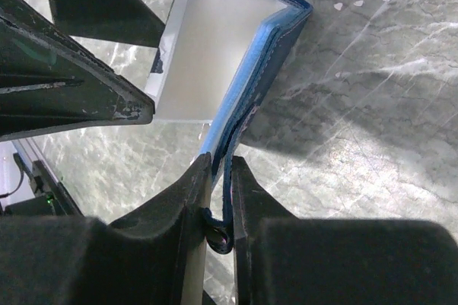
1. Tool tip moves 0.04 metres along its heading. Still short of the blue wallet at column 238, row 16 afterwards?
Yep
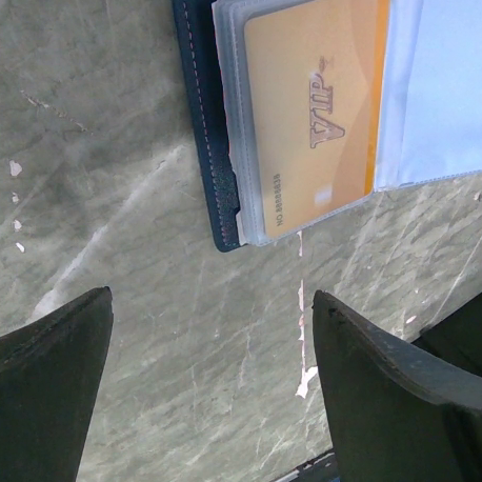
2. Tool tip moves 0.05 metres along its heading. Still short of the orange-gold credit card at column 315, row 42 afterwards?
Yep
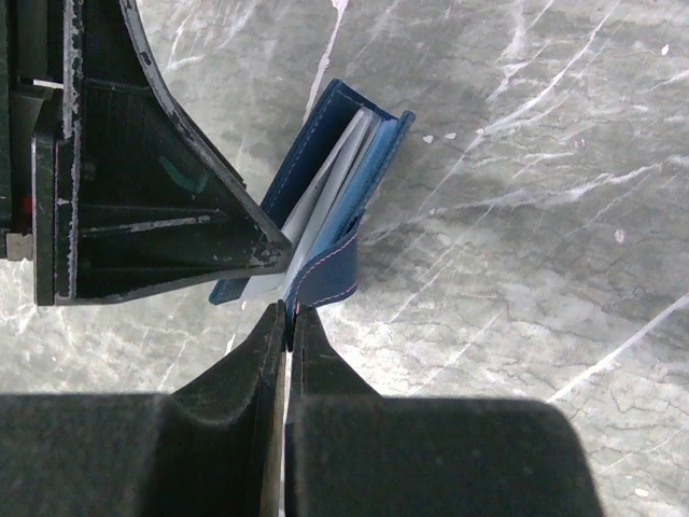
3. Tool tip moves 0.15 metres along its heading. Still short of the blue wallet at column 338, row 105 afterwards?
Nope
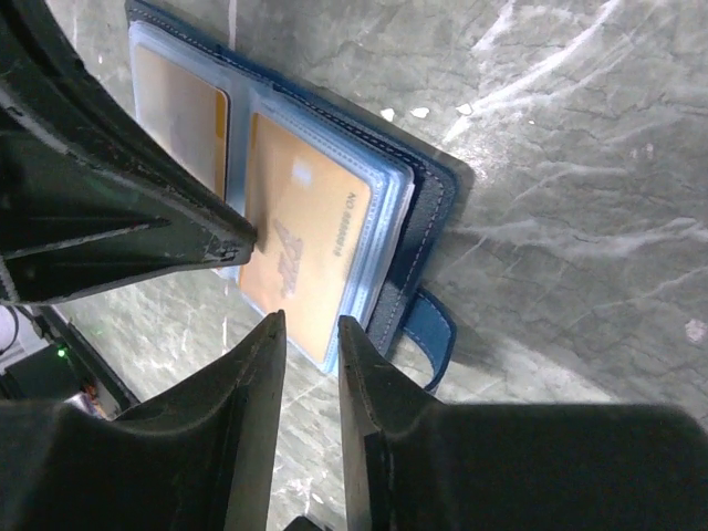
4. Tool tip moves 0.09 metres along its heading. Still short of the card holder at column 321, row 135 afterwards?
Nope
